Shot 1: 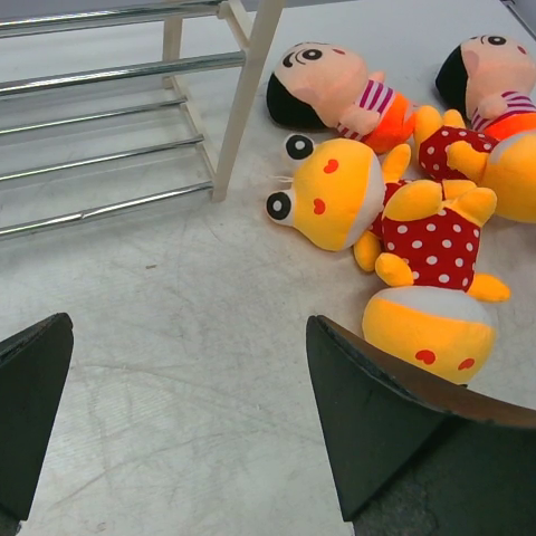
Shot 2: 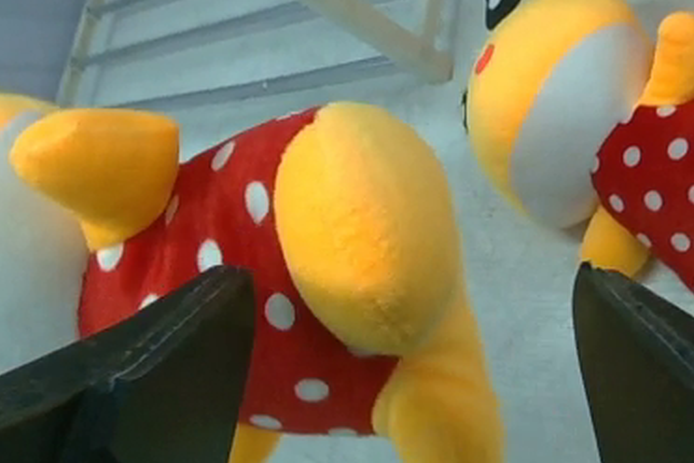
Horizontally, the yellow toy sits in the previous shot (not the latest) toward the right.
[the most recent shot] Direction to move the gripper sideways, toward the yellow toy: right.
